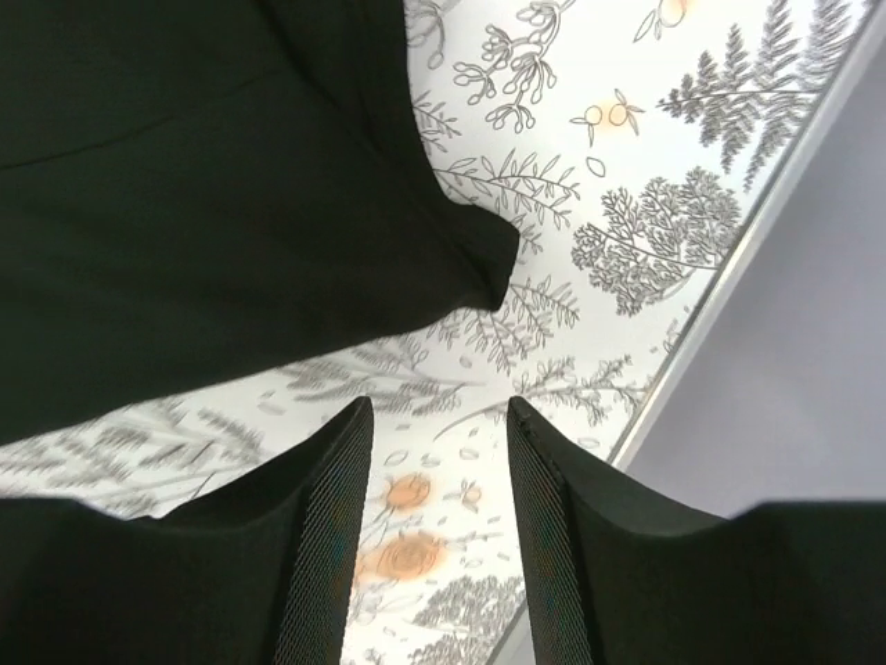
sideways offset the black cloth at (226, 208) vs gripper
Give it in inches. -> 2.5 inches to the left.
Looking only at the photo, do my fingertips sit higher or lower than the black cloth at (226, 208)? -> Lower.
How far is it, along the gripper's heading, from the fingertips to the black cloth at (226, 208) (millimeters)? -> 54 millimeters.
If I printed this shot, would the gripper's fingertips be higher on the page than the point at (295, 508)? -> Yes.
